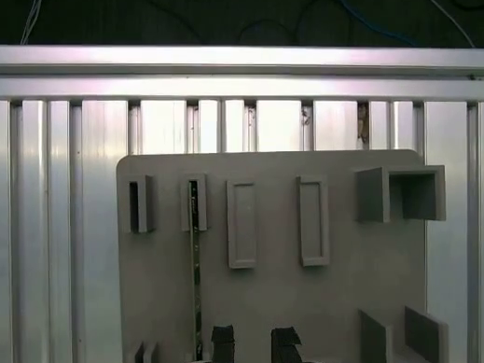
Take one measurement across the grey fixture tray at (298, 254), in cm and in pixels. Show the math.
True size ≈ 20.6 cm
Edges: (121, 288), (424, 282)
Size in pixels = sqrt((424 - 121)^2 + (288 - 282)^2) = 303 px
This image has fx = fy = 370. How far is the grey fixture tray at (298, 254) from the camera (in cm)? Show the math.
Depth = focal length * true size / size in pixels = 370 * 20.6 / 303 = 25.2 cm
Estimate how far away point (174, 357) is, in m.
0.244
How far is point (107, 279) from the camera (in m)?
0.250
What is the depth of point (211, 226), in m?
0.245
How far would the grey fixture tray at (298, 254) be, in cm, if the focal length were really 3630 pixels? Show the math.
Depth = focal length * true size / size in pixels = 3630 * 20.6 / 303 = 246.8 cm
